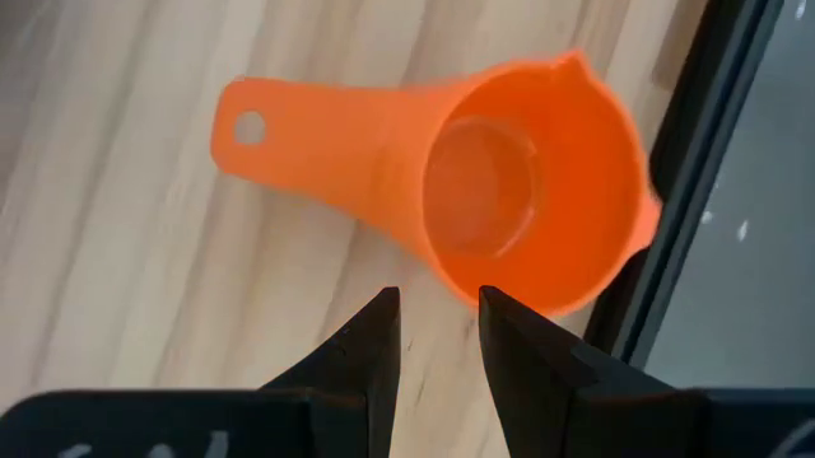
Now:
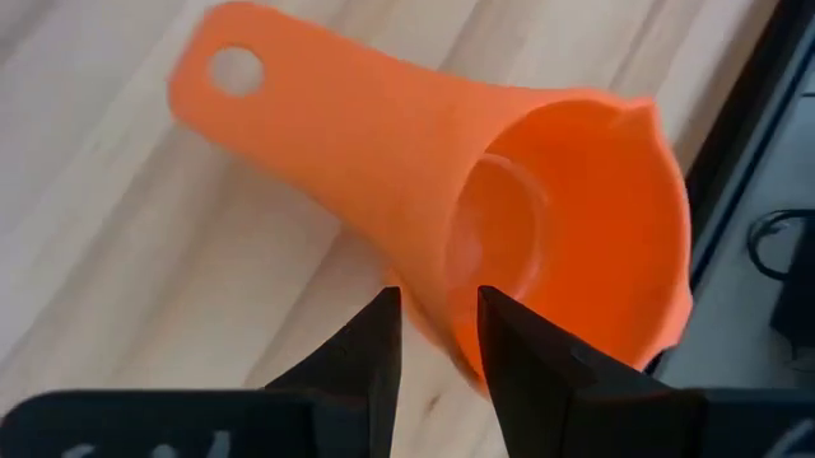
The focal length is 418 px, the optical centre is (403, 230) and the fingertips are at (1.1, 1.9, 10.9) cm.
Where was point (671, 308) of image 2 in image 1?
[638, 212]
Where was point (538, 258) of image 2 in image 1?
[534, 198]
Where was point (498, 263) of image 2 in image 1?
[499, 211]
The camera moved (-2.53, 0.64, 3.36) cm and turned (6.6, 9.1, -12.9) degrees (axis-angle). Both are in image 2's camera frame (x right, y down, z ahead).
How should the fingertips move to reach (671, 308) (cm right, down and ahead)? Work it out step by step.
In image 1: (638, 212)
Lens distortion: small
With the camera's turn undone = (638, 212) rotated by (-6.6, -9.1, 12.9) degrees = (552, 302)
Shift in x = 552 - 671 = -119 px
Pixels from centre = 552 - 403 = 149 px
Depth = (focal length * move right - pixels from centre * move ahead) / shift = (418 * (-2.53) - 149 * 3.36) / (-119) = (-1057.54 - 500.64) / (-119) = -1558.18 / (-119) = 13.1 cm
Right of the camera = (x - centre x) * depth / focal length = (671 - 403) * 13.1 / 418 = 8.4 cm
Down from the camera = (y - centre y) * depth / focal length = (308 - 230) * 13.1 / 418 = 2.4 cm
Offset = (right, down, depth) - fingertips = (8.4, 2.4, 13.1) - (1.1, 1.9, 10.9) = (7.3, 0.5, 2.2) cm
Between the fingers? no
